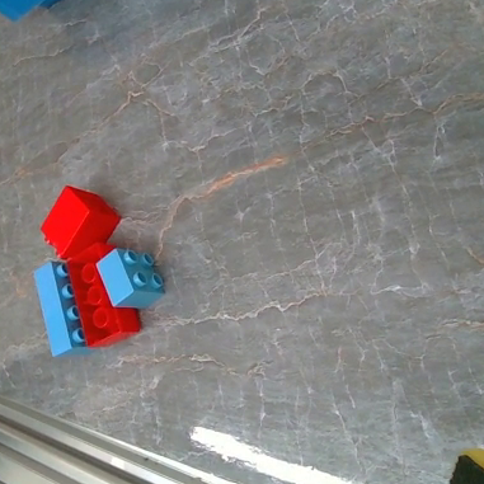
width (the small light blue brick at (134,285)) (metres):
0.04
